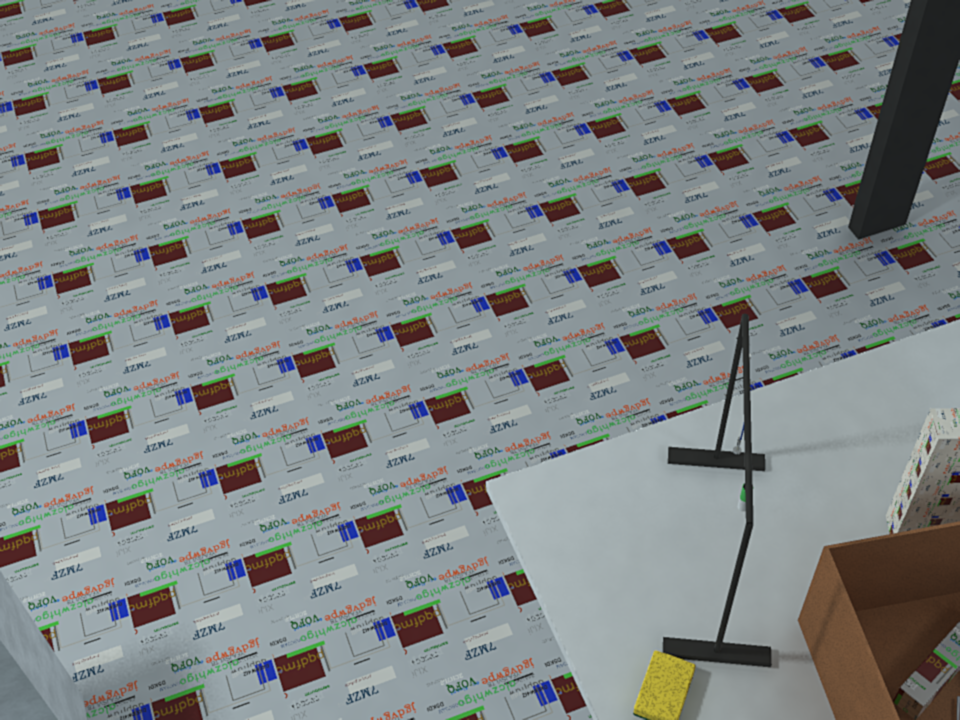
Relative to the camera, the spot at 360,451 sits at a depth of 10 feet.
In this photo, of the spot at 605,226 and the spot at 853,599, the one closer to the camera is the spot at 853,599.
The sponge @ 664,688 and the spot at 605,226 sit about 7 feet from each other.
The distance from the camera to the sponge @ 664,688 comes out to 6 feet.
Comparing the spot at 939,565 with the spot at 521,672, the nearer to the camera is the spot at 939,565.
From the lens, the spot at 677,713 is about 6 feet away.
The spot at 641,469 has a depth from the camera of 7 feet.
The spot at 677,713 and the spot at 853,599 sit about 1 foot from each other.
